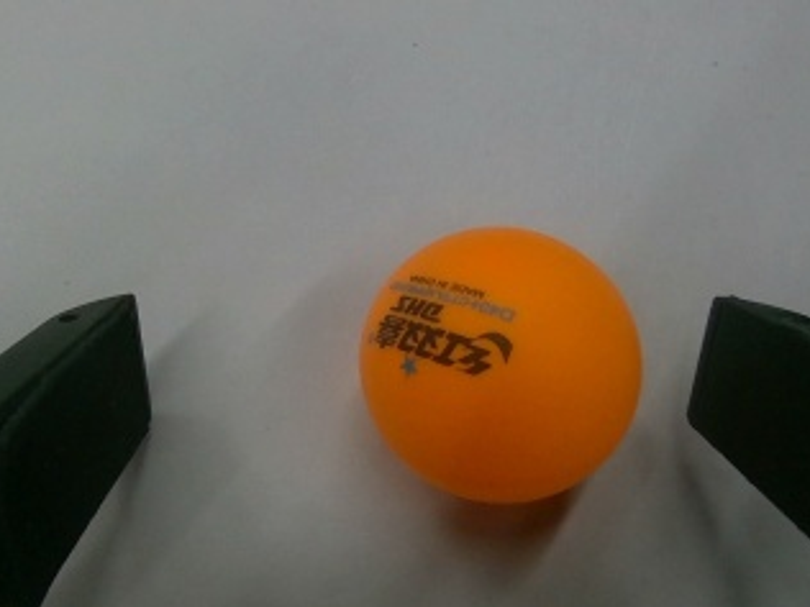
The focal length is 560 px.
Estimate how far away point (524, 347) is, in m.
0.066
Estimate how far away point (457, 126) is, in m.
0.131
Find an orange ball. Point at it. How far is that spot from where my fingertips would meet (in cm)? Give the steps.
Where the fingertips would meet: pixel (408, 317), depth ≈ 11.2 cm
Orange ball: pixel (501, 354), depth ≈ 6.6 cm
Forward = object depth − fingertip depth = 6.6 − 11.2 = -4.6 cm
Right of the fingertips ≈ 0.7 cm
Down from the fingertips ≈ 0.4 cm
Straight-line distance = √(forward² + right² + down²) = √((-4.6)² + 0.7² + 0.4²) = 4.7 cm
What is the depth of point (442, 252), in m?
0.077
